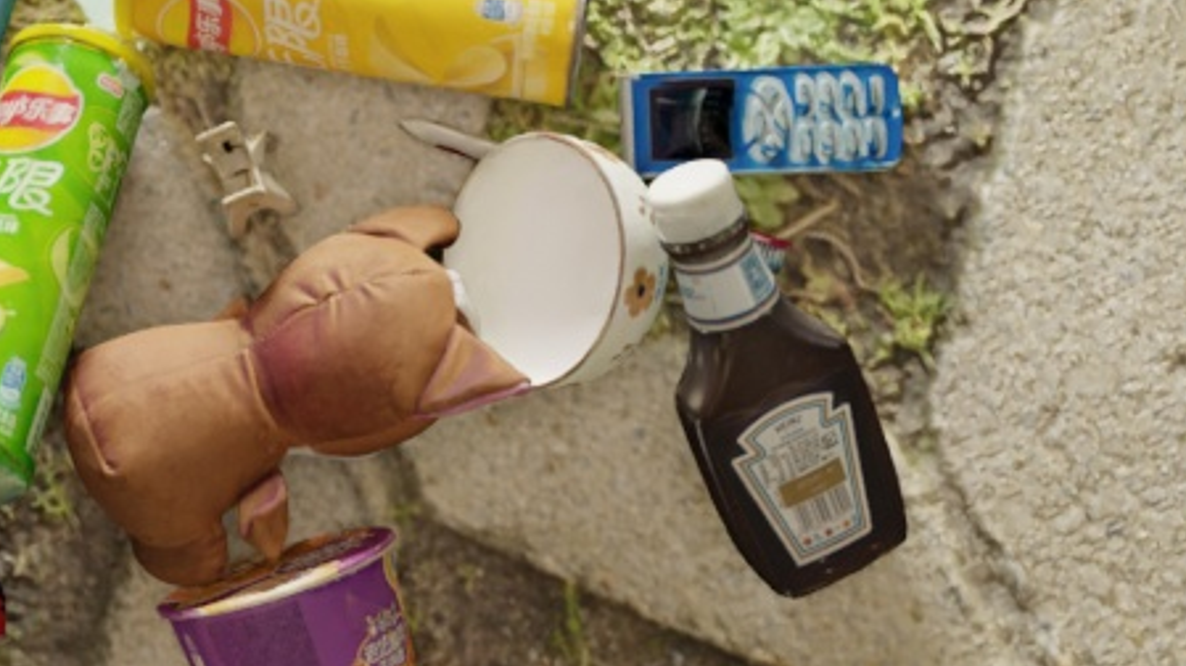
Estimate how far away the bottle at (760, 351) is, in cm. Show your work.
Edge pixels: (677, 166), (843, 580)
True size ≈ 19.1 cm
Apparent size = √((843 - 677)² + (580 - 166)²) = 446 px
Focal length ≈ 2420 px
Distance from the camera = focal length × true size / apparent size = 2420 × 19.1 / 446 = 103.6 cm
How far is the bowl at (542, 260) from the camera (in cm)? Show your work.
Edge pixels: (545, 131), (545, 386)
True size ≈ 11.3 cm
Apparent size = 386 - 131 = 255 px
Distance from the camera = focal length × true size / apparent size = 2420 × 11.3 / 255 = 107.2 cm
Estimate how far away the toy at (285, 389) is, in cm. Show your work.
Edge pixels: (86, 490), (462, 312)
True size ≈ 18.4 cm
Apparent size = √((462 - 86)² + (490 - 312)²) = 416 px
Distance from the camera = focal length × true size / apparent size = 2420 × 18.4 / 416 = 107.0 cm
